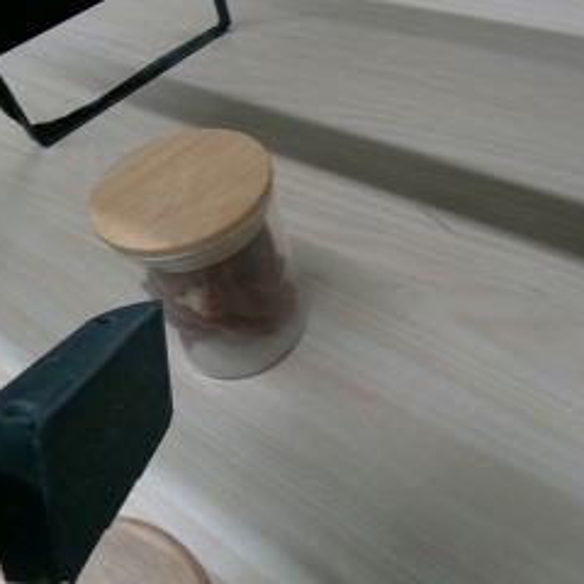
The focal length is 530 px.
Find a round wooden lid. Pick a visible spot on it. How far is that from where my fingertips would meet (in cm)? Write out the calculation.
Where the fingertips would meet: pixel (388, 322), depth: about 11.2 cm
Round wooden lid: pixel (181, 195), depth: about 18.4 cm
Forward = object depth - fingertip depth = 18.4 - 11.2 = 7.2 cm
Right of the fingertips: about -6.7 cm
Down from the fingertips: about -4.0 cm
Distance = sqrt(forward^2 + right^2 + down^2) = sqrt(7.2^2 + (-6.7)^2 + (-4.0)^2) = 10.6 cm
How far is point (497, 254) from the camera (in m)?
0.27
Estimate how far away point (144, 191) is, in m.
0.19
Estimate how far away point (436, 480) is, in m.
0.20
